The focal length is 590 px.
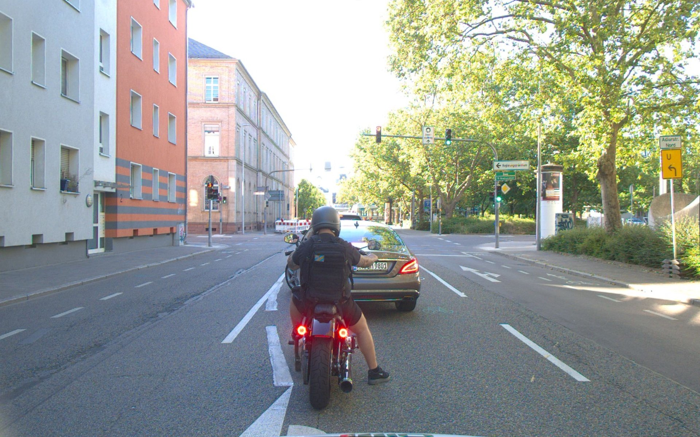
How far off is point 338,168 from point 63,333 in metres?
44.3

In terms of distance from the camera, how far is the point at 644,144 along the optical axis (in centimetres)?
2207

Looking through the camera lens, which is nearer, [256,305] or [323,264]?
[323,264]

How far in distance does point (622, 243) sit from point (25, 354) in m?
17.3

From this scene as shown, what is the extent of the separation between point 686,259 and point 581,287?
10.9 feet

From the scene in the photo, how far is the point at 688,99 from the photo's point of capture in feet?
66.4

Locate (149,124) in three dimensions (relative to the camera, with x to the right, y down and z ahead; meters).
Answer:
(-8.87, -3.71, 25.30)

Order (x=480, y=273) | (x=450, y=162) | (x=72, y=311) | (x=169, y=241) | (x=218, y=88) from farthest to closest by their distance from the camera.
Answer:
(x=450, y=162) > (x=218, y=88) > (x=169, y=241) > (x=480, y=273) > (x=72, y=311)

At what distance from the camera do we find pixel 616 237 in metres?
19.5

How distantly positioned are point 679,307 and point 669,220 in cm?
781

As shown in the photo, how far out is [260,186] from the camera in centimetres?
6056

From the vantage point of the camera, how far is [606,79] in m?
17.8

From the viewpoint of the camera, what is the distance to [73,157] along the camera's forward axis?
18.7 meters

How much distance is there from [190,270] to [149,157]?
971 centimetres

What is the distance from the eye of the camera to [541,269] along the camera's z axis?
18566mm

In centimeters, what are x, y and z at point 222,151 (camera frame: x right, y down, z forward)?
(-1090, -495, 4813)

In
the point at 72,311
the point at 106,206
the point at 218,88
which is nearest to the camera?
the point at 72,311

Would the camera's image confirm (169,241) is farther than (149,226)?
Yes

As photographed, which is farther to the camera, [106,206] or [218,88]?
[218,88]

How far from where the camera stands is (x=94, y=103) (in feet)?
64.8

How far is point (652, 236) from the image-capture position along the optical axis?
17.0 meters

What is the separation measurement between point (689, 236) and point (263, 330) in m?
12.4

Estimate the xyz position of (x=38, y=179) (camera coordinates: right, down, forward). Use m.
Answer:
(-8.90, -0.96, 16.53)
